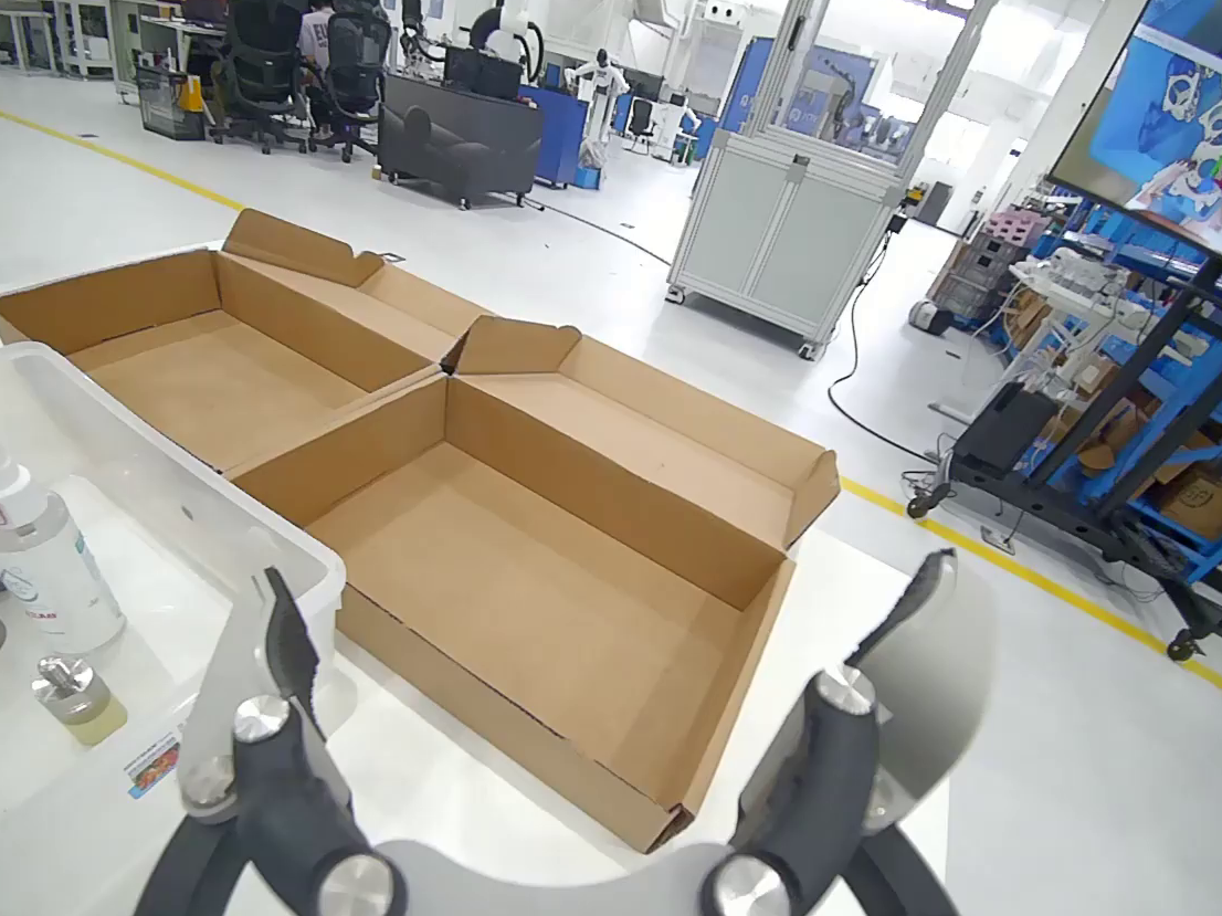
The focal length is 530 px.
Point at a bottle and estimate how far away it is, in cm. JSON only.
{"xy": [67, 687], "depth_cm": 23.6}
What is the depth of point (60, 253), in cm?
174.6
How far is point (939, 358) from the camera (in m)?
2.990
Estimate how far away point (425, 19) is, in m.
3.042
